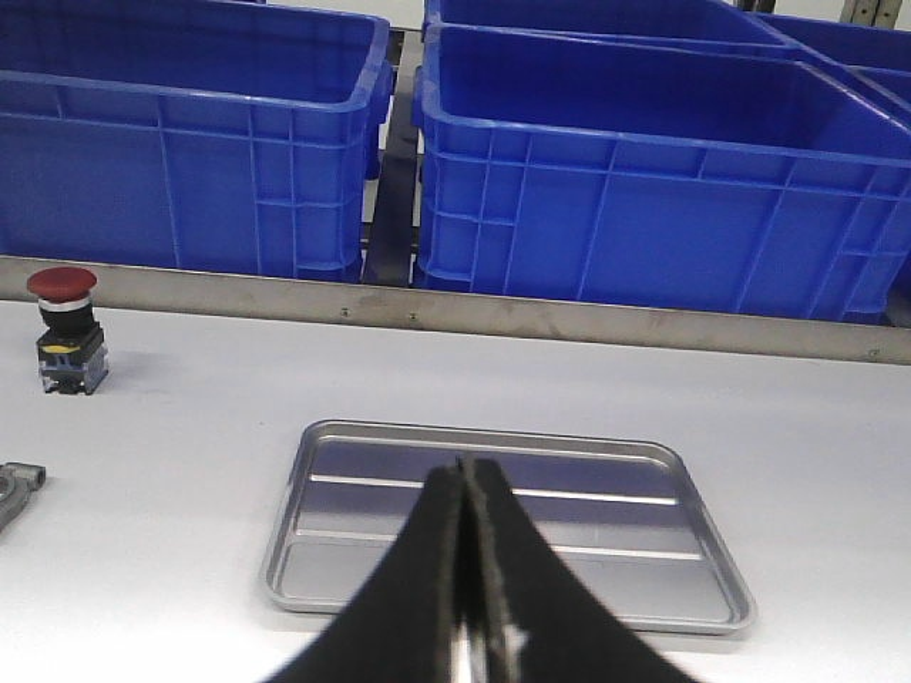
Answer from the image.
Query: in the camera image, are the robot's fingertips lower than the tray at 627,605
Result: No.
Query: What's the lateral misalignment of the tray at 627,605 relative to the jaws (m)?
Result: 0.081 metres to the right.
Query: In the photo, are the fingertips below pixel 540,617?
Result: No.
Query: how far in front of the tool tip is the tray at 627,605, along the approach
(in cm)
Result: 17.5 centimetres.
